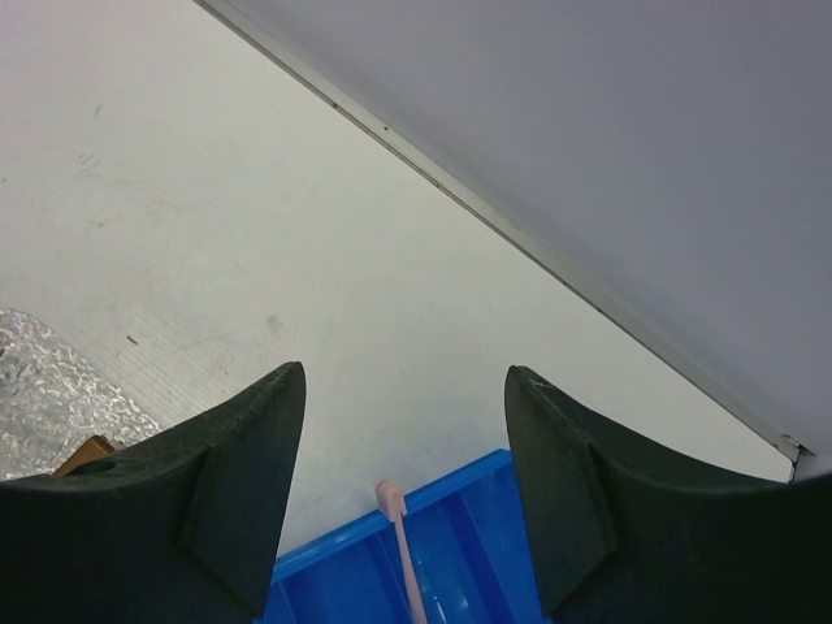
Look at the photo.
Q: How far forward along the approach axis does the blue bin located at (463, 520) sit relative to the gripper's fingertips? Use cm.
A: Approx. 7.9 centimetres.
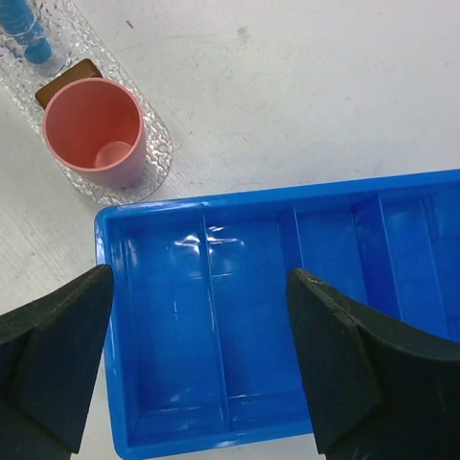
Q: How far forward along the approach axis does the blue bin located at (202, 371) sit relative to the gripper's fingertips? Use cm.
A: Approx. 5.2 centimetres.
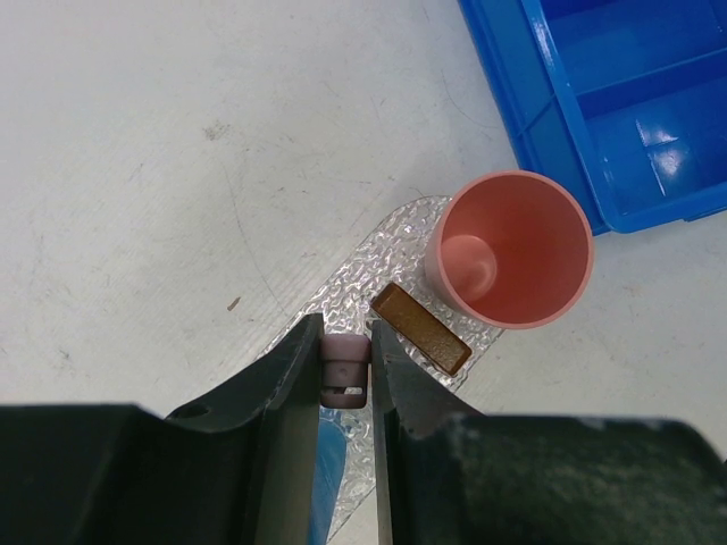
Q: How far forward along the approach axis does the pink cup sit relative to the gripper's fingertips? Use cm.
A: Approx. 12.2 centimetres.
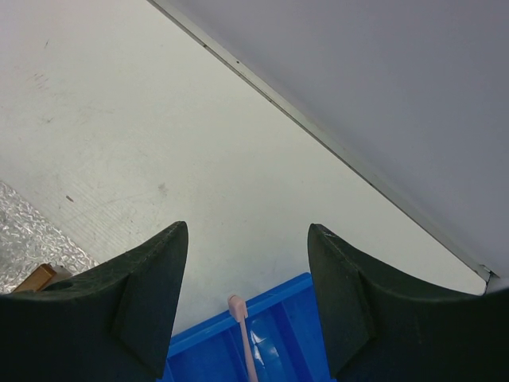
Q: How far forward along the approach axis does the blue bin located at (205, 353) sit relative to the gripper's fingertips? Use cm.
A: Approx. 2.6 centimetres.
